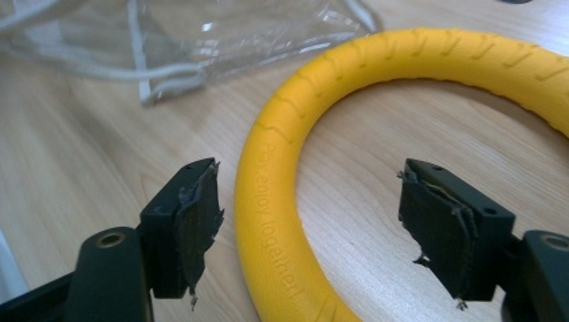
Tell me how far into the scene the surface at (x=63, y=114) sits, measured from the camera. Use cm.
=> 27.7
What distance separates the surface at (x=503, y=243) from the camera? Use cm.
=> 6.7
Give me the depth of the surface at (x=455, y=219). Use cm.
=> 7.1
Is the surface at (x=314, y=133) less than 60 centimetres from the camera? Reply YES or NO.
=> YES
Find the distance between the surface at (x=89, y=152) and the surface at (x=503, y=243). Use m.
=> 0.287
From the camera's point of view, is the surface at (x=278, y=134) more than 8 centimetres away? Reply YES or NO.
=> YES
